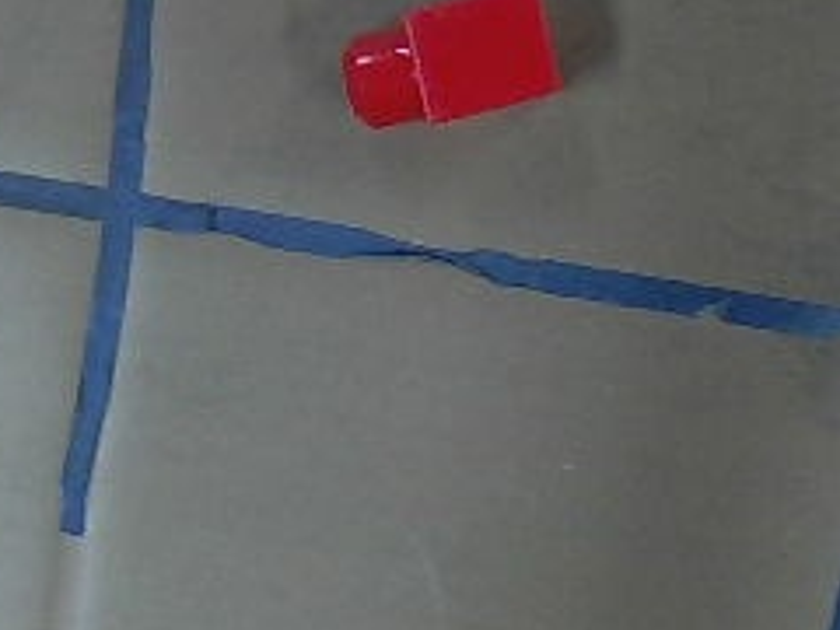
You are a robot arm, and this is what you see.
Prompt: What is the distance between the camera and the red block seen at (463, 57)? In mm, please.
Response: 437 mm

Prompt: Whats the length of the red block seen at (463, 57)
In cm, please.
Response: 6 cm

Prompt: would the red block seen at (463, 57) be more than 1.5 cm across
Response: yes

